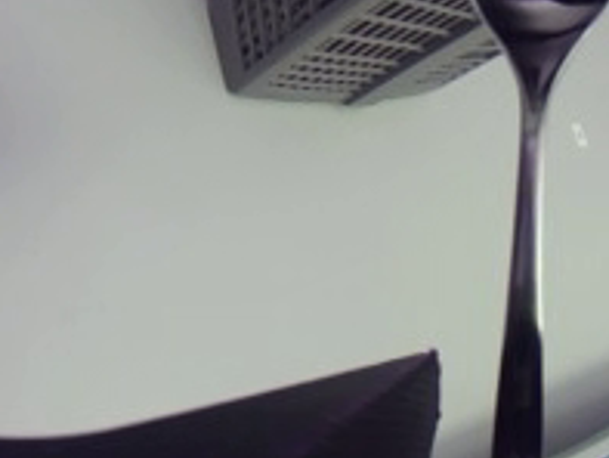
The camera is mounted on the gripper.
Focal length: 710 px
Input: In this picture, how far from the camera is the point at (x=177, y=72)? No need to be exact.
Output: Approximately 11 inches
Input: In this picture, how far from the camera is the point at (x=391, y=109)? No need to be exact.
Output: Approximately 15 inches
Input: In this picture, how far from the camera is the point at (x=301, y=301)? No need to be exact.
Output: Approximately 12 inches
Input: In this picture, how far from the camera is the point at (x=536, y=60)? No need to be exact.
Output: Approximately 4 inches
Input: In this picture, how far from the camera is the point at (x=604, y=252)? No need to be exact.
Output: Approximately 18 inches
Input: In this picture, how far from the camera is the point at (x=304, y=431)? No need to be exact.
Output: Approximately 3 inches
